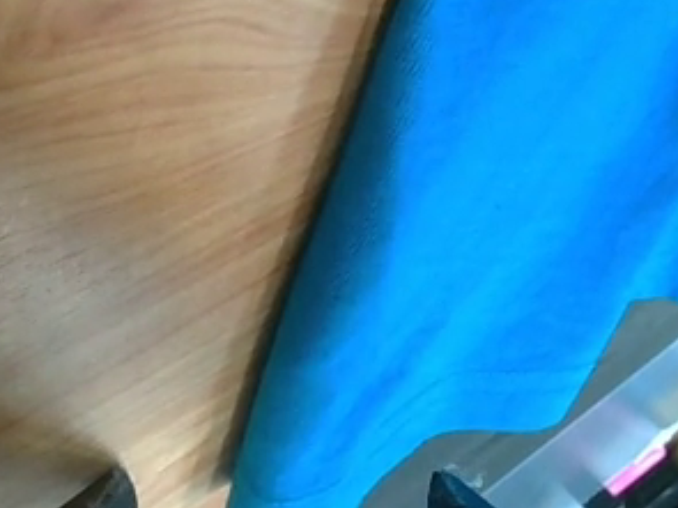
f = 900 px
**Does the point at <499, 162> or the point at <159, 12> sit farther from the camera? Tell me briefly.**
Looks like the point at <499, 162>.

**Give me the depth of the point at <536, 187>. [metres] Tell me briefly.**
0.164 m from the camera.

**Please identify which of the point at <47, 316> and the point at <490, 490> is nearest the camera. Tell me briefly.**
The point at <47, 316>, I think.

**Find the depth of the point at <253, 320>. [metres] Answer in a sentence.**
That's 0.138 m.

